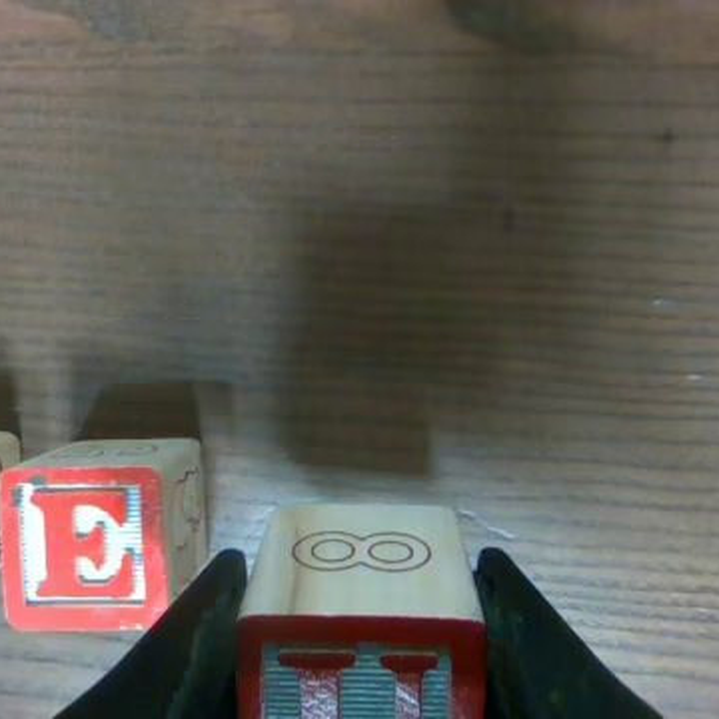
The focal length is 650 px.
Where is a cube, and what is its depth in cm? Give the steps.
Position in the image: (100, 502)
Endpoints: (2, 538), (205, 532)
Size in pixels = √((205 − 2)² + (538 − 532)²) = 203 px
Physical size ≈ 3.9 cm
Distance from the camera = focal length × physical size / size in pixels = 650 × 3.9 / 203 = 12.5 cm
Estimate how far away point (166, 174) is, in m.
0.14
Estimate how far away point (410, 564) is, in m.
0.09
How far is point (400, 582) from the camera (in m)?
0.08
